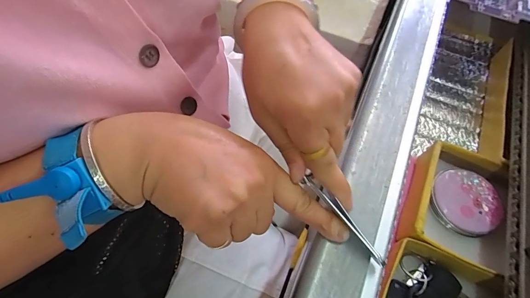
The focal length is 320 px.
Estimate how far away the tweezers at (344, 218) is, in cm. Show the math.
Edge pixels: (304, 177), (386, 264)
Physical span parallel to the image plane ≈ 7.9 cm
Span in the image = √((386 − 304)² + (264 − 177)²) = 120 px
Depth = focal length × physical span ÷ span in the image = 320 × 7.9 ÷ 120 = 21.1 cm
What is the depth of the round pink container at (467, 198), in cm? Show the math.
Edge pixels: (431, 202), (501, 202)
Physical span parallel to the image plane ≈ 7.1 cm
Span in the image = 501 − 431 = 70 px
Depth = focal length × physical span ÷ span in the image = 320 × 7.1 ÷ 70 = 32.5 cm
